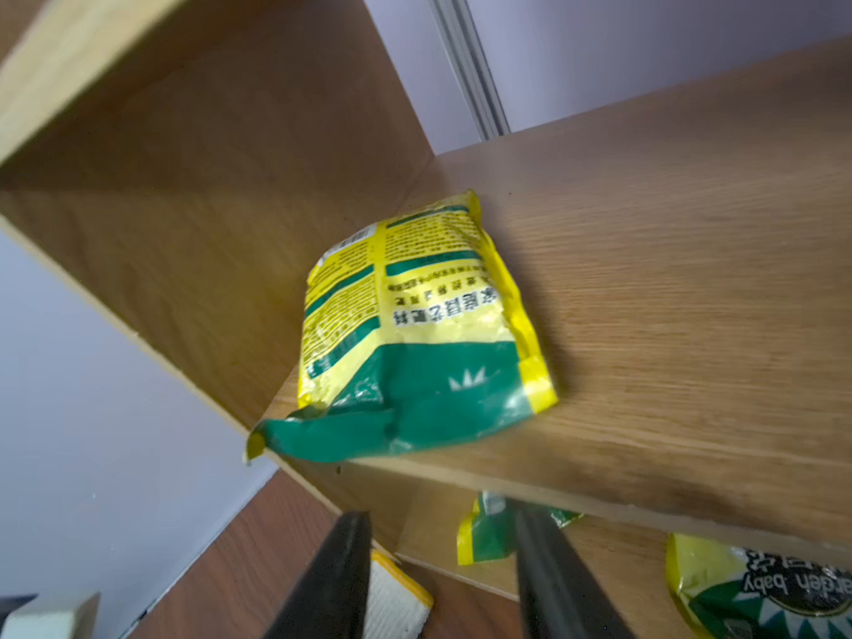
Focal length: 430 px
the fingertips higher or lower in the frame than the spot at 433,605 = higher
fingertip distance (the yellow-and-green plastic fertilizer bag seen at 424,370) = 0.090 metres
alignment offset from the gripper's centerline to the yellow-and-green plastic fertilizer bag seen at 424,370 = left by 0.003 metres, then down by 0.022 metres
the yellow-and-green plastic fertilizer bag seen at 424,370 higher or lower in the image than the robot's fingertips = higher
